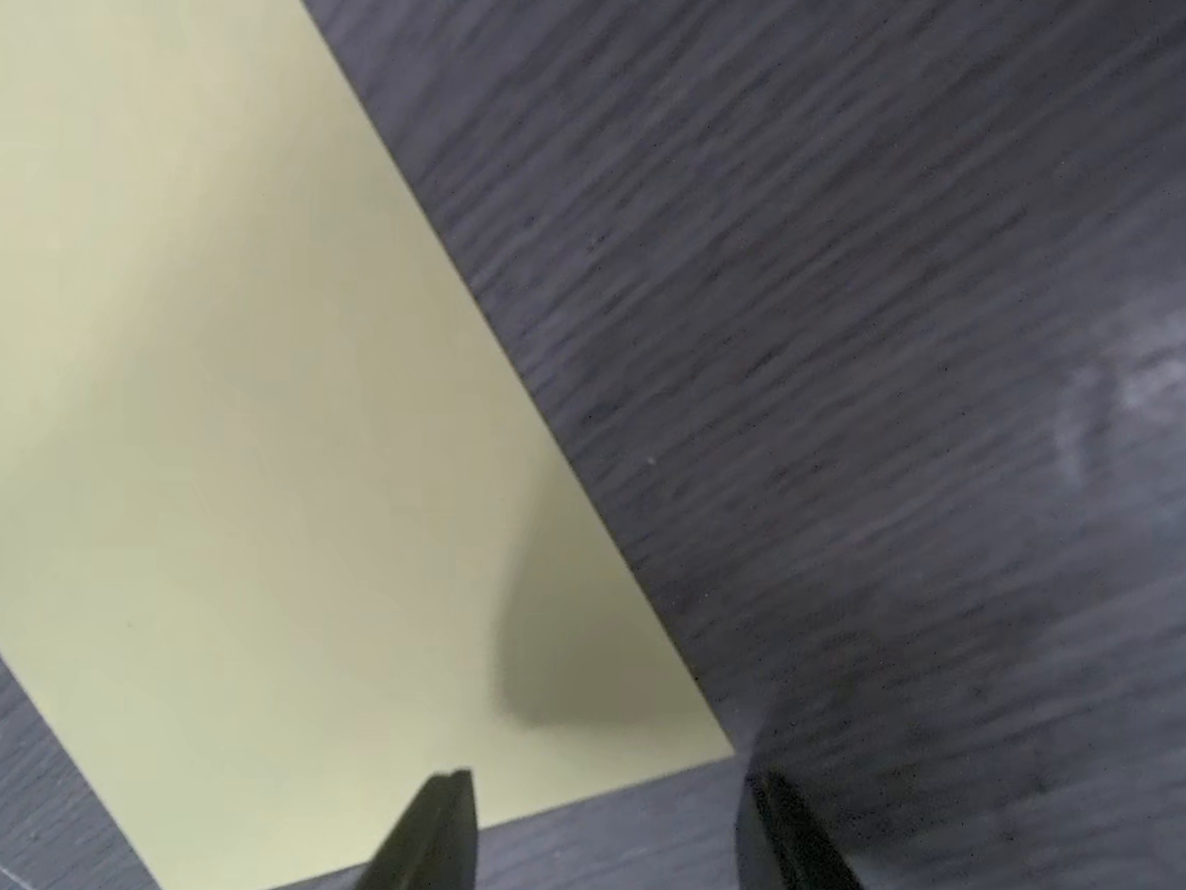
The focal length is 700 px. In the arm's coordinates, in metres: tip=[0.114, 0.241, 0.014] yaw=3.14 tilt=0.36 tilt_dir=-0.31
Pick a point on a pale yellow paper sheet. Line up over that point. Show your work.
Pale yellow paper sheet: at (236, 490)
Spot straight below the gripper: (643, 770)
Error right in the picture ≈ -0.068 m
Error up in the picture ≈ 0.031 m
Picture right, in the arm's axes = (cos(yaw), sin(yaw)) = (cos(3.14), sin(3.14)) = (-1.000, 0.002)
Picture up, in the arm's axes = (-sin(yaw), cos(yaw)) = (-0.002, -1.000)
Move = error right × picture right + error up × picture up = -0.068 × (-1.000, 0.002) + 0.031 × (-0.002, -1.000) = (0.068, -0.031) m
New position = tip + move = (0.114, 0.241) + (0.068, -0.031) = (0.182, 0.210) m
Length of the move = √(0.068² + (-0.031)²) = 0.075 m
Lined up to begin with (within 0.02 m)? 0.075 ≥ 0.02, so no
